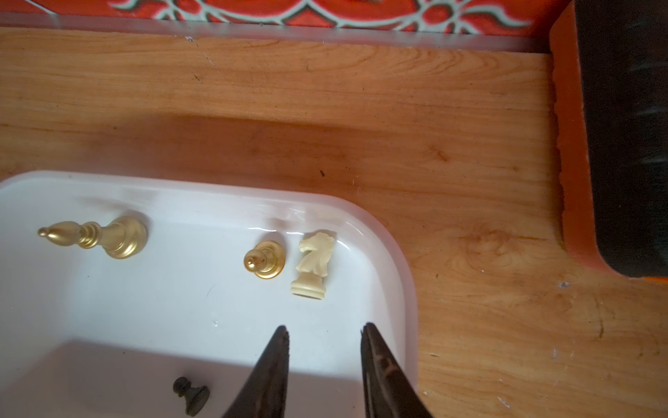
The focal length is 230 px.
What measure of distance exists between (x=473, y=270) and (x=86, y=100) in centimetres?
35.7

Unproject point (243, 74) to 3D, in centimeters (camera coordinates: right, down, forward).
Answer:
(-7.5, -10.9, 21.1)

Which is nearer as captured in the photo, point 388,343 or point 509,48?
point 388,343

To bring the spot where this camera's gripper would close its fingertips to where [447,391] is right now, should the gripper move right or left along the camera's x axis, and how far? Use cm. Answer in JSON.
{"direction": "right", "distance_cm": 8.2}

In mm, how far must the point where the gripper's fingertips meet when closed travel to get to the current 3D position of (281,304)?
86

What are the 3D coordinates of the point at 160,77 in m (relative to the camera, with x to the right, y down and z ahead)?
(-0.152, -0.107, 0.214)

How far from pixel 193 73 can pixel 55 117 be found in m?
0.132

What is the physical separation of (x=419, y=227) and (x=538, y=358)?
113 millimetres

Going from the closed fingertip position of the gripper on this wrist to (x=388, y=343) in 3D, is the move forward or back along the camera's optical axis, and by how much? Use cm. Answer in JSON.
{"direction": "forward", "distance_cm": 5.9}

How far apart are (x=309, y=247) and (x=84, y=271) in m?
0.180

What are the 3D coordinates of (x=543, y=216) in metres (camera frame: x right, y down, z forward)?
(0.163, 0.009, 0.176)

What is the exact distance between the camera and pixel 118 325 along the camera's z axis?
6.88 inches

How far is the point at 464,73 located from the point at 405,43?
0.058m

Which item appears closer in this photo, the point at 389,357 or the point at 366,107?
the point at 389,357

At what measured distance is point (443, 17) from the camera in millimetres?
204

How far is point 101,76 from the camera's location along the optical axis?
21.8 centimetres

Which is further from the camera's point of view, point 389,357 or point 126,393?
point 126,393

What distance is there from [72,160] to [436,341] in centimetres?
32.7

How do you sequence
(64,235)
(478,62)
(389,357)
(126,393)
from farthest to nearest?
(478,62) > (126,393) > (64,235) > (389,357)

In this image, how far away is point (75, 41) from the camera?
0.226m

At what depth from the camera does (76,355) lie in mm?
172

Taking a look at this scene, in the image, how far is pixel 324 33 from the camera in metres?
0.216

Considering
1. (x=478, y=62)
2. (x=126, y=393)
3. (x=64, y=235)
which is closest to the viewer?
(x=64, y=235)

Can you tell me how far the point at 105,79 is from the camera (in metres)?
0.217

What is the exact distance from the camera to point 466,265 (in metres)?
0.173

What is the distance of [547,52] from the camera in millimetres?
199

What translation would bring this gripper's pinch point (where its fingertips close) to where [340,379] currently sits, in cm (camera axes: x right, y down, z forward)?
(0.9, 6.2, 6.6)
